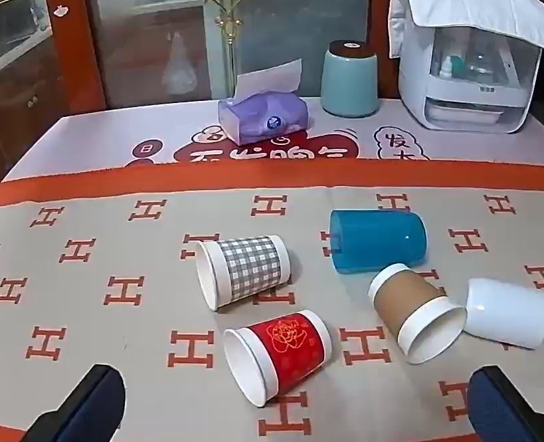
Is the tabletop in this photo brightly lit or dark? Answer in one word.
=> Bright
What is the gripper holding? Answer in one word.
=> Nothing
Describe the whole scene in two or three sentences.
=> Several cups in different colours and patterns lie on their sides on a table covered with a beige cloth with orange-red patterns and borders. Behind them are a purple tissue pack, a blue-green container with a dark lid, and a white appliance partly draped with a white cloth. Two dark gripper tips show at the bottom corners.
In terms of distance from the camera, by what margin does the patterned tablecloth near (61, 309) exceed the white cup near (507, 312)?
=> 8.3 centimeters
